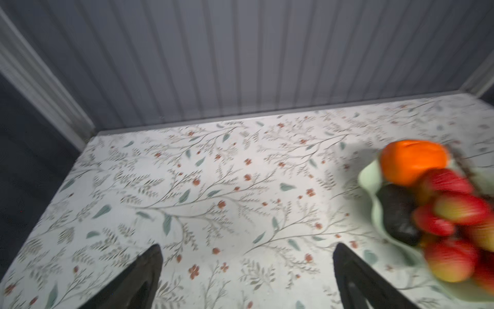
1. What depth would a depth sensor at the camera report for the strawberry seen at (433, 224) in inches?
8.6 inches
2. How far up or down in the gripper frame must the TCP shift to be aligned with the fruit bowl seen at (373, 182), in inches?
Down: 3.1 inches
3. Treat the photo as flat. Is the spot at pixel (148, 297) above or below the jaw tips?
Below
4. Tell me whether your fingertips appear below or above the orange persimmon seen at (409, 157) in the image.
Below
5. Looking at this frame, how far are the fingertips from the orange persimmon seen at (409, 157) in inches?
11.6 inches
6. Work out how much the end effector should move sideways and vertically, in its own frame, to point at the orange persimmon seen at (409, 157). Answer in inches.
Right: 9.6 inches, down: 1.2 inches
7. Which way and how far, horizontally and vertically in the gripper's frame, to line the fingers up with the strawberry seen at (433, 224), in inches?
Right: 9.3 inches, down: 3.3 inches
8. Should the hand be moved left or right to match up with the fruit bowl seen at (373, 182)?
Right
